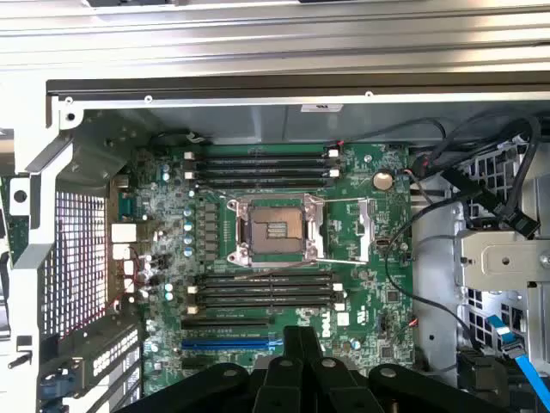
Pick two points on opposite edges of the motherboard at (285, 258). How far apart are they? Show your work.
True size ≈ 27.2 cm
Opposite edges: (124, 273), (386, 249)
Size in the image = √((386 − 124)² + (273 − 249)²) = 263 px
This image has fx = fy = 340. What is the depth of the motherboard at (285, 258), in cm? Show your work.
Distance = focal length × true size ÷ size in the image = 340 × 27.2 ÷ 263 = 35.2 cm
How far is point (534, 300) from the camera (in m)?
0.276
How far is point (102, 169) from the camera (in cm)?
28.5
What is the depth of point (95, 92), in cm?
21.2
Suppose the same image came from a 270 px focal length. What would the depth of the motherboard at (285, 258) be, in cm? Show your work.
Distance = focal length × true size ÷ size in the image = 270 × 27.2 ÷ 263 = 27.9 cm
